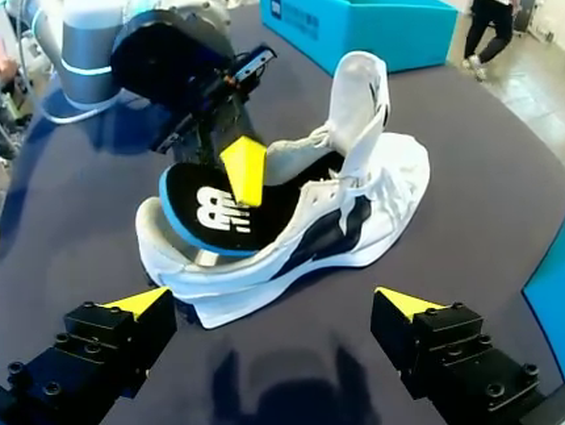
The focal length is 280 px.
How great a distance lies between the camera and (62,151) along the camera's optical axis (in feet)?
1.183

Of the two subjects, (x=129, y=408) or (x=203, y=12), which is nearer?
(x=129, y=408)

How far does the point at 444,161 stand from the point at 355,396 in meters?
0.304

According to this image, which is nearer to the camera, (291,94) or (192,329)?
(192,329)

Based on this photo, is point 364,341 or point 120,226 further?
point 120,226

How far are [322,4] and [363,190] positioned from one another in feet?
1.145

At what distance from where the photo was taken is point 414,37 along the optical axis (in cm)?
38.8

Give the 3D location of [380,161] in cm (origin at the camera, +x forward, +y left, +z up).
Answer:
(20.3, -7.6, 3.9)

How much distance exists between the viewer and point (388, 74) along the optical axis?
0.440 metres

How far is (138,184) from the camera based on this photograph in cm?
31.5

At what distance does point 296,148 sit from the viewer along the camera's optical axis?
0.201 metres

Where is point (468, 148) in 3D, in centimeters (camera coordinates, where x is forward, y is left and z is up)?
(33.8, -27.9, 9.0)

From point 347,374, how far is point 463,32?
14.090ft

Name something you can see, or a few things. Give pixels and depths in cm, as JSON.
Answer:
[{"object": "tongue", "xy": [361, 105], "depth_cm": 17.4}, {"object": "shoe", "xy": [361, 211], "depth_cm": 21.7}, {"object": "insole", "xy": [224, 213], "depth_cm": 16.7}]

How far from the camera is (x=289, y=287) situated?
0.811ft

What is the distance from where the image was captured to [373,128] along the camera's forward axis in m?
0.140

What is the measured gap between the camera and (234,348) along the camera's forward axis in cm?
21.7

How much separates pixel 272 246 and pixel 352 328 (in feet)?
0.383
